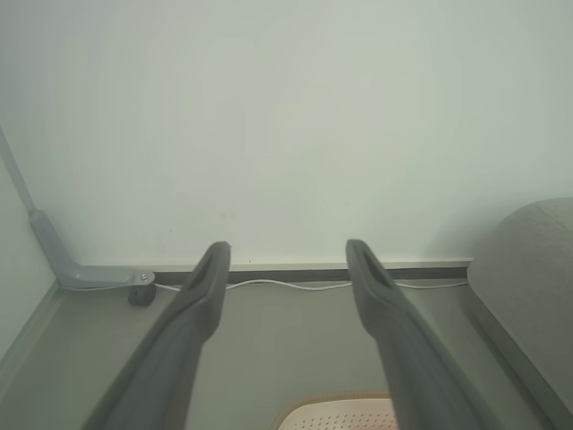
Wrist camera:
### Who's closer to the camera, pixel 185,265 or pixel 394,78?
Pixel 394,78

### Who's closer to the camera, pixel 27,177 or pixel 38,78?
Pixel 38,78

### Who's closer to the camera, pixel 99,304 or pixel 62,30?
Pixel 62,30

